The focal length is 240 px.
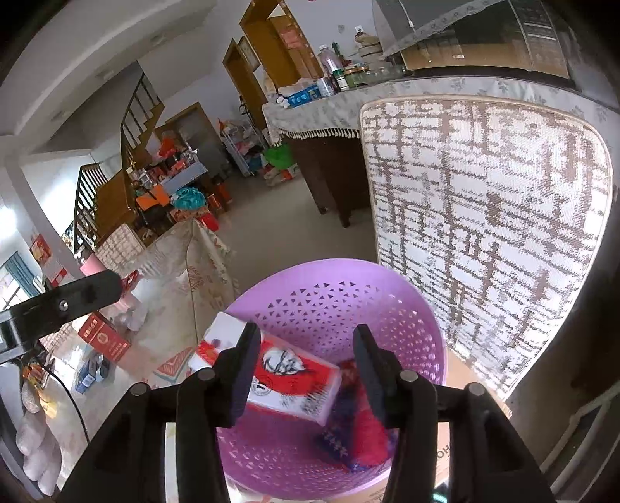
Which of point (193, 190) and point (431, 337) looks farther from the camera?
point (193, 190)

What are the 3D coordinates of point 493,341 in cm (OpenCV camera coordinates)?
(31.2, 12.4, 28.9)

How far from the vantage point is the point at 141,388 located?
0.206ft

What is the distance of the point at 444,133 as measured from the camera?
0.765ft

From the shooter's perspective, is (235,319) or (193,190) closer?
(235,319)

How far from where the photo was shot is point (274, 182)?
293.7cm

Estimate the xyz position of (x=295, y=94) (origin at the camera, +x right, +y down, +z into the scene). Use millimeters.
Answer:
(-58, -925, 1033)

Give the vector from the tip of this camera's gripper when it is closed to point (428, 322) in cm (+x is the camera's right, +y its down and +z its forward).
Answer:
(9.1, 0.5, 3.0)

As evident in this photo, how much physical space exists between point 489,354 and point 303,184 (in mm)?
2562

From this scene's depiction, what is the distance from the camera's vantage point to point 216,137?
4.122 metres

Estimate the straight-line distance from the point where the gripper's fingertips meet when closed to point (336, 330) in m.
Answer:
0.155

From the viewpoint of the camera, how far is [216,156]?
4.163 metres

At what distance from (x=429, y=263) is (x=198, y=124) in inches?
202.48

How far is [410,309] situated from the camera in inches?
7.38

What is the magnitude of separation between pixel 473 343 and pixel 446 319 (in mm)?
76

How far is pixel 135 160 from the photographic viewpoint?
7.868 feet

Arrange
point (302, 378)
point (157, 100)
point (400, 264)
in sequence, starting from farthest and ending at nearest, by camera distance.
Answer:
point (157, 100) → point (400, 264) → point (302, 378)

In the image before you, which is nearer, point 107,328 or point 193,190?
point 107,328

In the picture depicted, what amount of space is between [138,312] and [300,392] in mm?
350

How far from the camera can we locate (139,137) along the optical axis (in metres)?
3.388

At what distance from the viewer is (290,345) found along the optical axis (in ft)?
0.729

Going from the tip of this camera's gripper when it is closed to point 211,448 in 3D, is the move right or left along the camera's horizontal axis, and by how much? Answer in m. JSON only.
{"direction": "left", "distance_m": 0.026}

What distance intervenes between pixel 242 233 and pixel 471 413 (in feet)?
7.672

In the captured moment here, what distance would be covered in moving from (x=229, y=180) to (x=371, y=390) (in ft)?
14.908

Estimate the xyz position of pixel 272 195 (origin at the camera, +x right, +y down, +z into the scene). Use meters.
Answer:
(-0.403, -0.852, 2.717)

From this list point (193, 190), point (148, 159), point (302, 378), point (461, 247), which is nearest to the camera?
point (302, 378)

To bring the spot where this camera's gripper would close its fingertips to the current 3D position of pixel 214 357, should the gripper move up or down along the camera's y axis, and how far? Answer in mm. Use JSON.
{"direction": "down", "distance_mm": 45}
